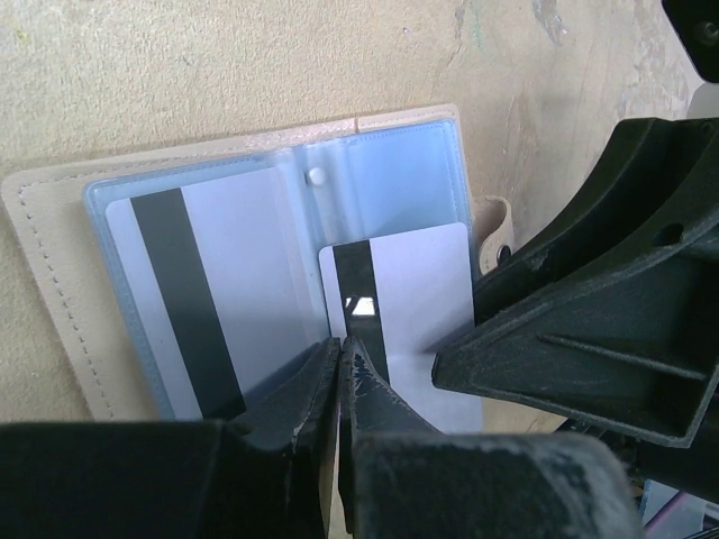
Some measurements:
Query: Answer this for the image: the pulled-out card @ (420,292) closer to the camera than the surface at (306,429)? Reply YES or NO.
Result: NO
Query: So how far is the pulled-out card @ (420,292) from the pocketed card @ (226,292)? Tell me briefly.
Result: Just about 6.6 cm.
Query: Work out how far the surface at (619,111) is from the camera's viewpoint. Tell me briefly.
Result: Looks like 30.6 cm.
